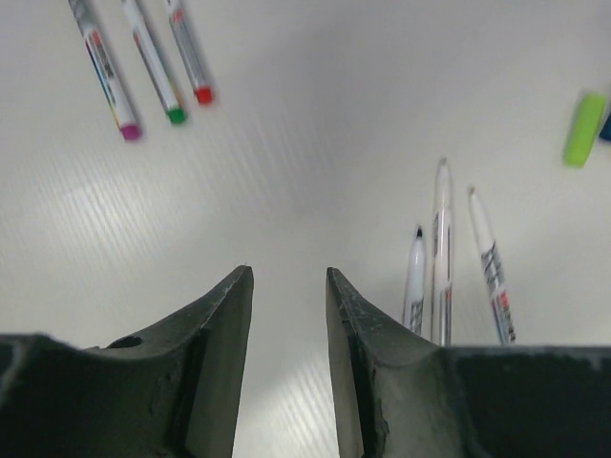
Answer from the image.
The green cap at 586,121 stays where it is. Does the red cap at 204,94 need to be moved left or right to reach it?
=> right
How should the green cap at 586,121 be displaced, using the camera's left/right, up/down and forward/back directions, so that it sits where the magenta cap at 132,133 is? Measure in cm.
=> 26.9 left, then 0.7 down, then 0.1 forward
